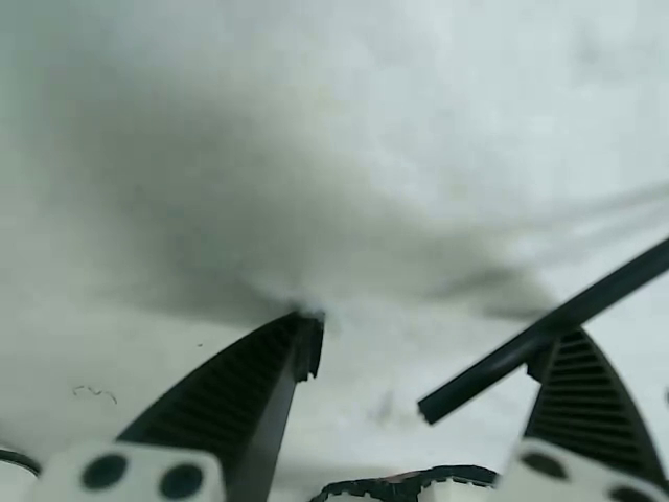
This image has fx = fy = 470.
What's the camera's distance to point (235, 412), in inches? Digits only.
3.7
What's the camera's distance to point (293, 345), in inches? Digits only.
4.7
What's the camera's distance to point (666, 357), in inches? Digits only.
6.9
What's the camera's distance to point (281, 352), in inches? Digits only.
4.5
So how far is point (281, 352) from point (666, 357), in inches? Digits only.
5.9
